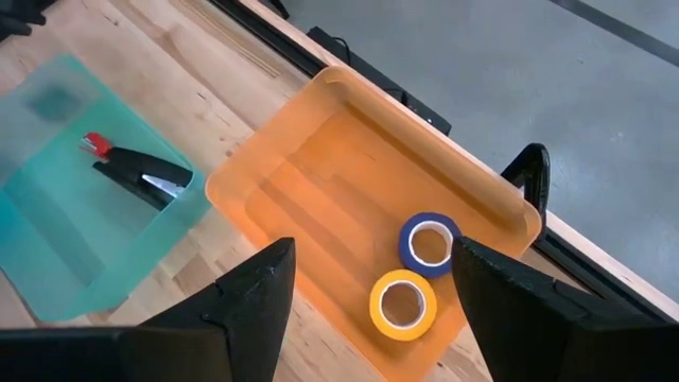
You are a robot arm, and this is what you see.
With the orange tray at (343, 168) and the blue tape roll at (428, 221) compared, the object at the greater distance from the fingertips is the orange tray.
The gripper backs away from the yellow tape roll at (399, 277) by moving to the left.
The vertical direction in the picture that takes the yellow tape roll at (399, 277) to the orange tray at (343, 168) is up.
